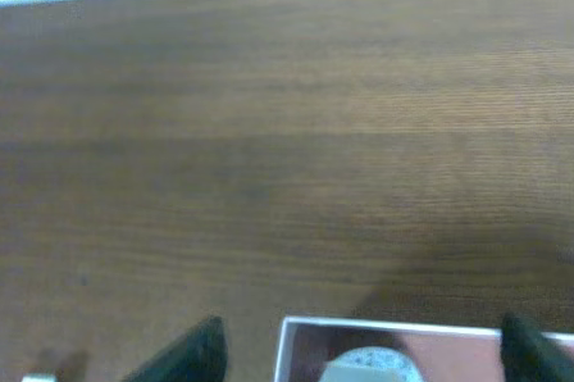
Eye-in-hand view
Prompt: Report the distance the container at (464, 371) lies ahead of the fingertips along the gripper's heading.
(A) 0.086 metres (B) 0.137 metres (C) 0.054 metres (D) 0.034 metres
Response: A

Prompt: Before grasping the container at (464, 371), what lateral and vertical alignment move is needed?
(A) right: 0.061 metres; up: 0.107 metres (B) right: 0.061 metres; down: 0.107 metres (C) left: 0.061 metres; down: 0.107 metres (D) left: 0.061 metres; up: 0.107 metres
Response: B

